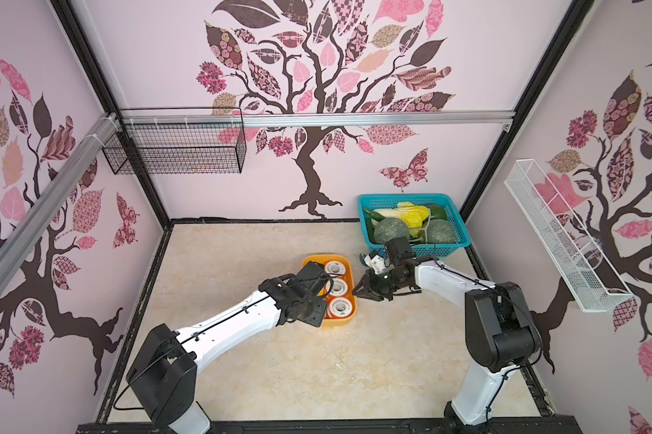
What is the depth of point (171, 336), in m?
0.457
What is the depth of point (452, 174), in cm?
113.1
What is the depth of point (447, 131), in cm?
100.5
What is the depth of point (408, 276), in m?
0.734
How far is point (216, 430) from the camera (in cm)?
67.5
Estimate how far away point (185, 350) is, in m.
0.447
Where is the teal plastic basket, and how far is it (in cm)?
(367, 201), 118.3 cm
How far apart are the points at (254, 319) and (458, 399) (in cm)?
47.0
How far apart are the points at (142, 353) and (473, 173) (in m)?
1.168
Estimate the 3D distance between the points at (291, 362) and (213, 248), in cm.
52.5
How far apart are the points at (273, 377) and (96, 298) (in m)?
0.487
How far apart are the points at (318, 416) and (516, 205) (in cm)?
80.9
